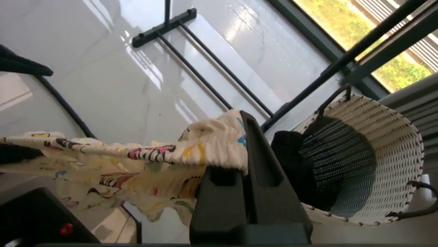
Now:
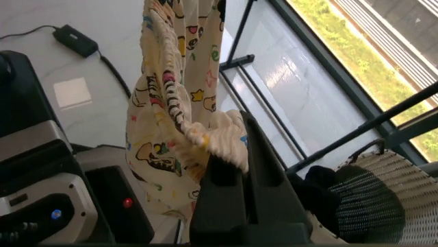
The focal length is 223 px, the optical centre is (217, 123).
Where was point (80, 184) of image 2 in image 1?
out of view
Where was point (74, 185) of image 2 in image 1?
out of view
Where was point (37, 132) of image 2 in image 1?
out of view
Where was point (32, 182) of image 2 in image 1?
out of view
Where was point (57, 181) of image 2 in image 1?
out of view
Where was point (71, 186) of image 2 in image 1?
out of view
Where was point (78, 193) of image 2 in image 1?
out of view
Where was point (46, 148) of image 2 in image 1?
out of view
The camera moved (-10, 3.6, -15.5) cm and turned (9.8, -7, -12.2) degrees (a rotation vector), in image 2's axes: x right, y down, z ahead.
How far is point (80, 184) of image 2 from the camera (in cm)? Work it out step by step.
Match in image 1: out of view, so can't triangulate
Depth ≈ 45.1 cm
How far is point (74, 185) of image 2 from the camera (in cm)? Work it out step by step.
Match in image 1: out of view, so can't triangulate
Depth ≈ 44.0 cm
